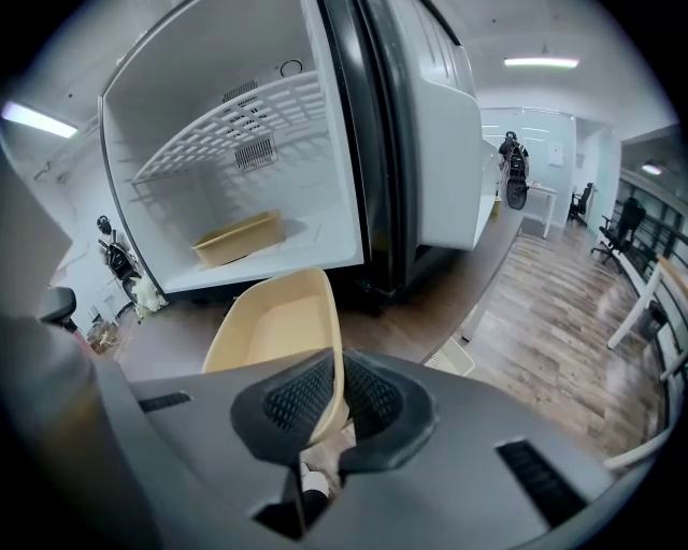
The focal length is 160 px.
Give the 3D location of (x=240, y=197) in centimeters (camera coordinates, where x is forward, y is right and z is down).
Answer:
(33.6, -24.4, -17.5)

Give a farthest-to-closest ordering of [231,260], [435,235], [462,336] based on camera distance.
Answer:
[462,336] > [231,260] > [435,235]

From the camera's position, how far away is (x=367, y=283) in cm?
19.0

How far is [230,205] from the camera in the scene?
0.344 m

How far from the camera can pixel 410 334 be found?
15.4 cm

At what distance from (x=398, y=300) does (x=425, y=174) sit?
0.464ft

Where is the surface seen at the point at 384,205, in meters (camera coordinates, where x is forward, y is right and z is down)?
(0.118, 0.033, -0.049)

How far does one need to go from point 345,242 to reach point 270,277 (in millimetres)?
110

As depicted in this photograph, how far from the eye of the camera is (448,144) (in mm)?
87

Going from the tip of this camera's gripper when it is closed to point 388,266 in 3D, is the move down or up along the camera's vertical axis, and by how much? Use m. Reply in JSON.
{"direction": "up", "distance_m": 0.056}

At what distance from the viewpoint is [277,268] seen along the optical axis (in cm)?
20.1

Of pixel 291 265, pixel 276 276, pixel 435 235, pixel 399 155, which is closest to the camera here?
pixel 399 155

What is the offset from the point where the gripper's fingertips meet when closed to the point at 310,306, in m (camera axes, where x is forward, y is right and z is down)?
(0.066, -0.027, -0.013)

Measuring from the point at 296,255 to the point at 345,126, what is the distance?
6.44 inches

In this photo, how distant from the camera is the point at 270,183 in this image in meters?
0.324

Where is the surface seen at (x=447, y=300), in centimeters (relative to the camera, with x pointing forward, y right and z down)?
(17.8, 13.2, 3.8)

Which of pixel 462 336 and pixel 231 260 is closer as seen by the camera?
pixel 231 260

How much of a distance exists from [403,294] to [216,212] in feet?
1.539

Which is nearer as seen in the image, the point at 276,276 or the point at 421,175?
the point at 421,175

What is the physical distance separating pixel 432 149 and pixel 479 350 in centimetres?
110.9

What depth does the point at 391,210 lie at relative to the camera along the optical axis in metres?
0.120

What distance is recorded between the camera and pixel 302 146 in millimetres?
286

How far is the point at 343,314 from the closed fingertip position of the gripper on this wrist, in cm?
8.4

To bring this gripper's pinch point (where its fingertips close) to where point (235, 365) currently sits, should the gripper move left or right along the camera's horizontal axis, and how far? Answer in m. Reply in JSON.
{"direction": "left", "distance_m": 0.100}

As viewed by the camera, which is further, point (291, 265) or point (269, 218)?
point (269, 218)

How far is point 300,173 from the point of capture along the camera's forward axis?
1.033ft

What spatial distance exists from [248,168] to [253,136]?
0.070 m
